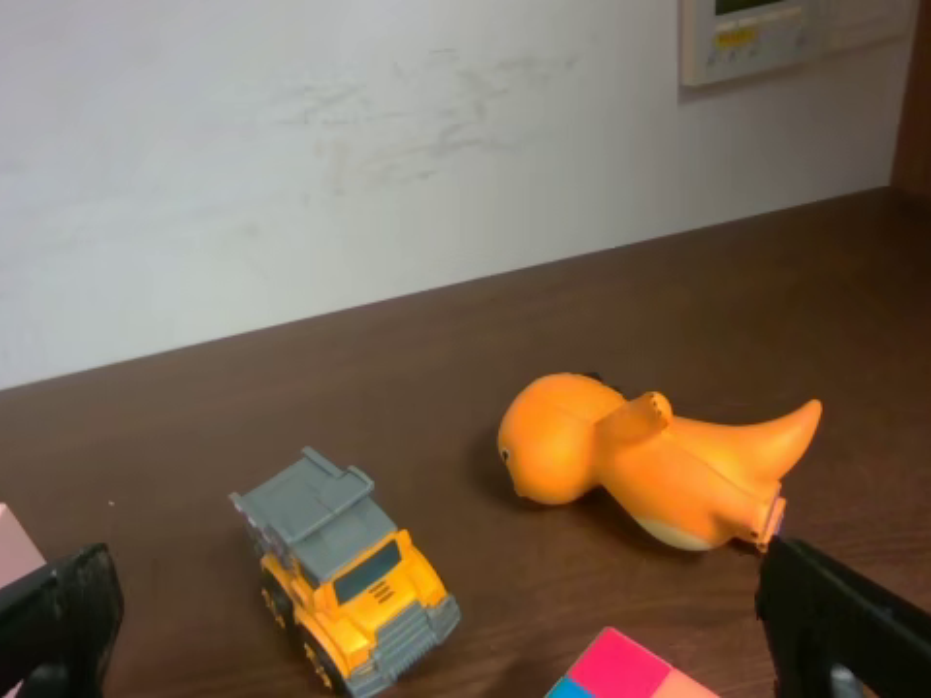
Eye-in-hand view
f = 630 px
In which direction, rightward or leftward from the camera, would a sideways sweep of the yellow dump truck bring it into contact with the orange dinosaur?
rightward
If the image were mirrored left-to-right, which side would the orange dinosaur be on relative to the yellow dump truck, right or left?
left
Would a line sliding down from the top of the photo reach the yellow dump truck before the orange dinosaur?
no
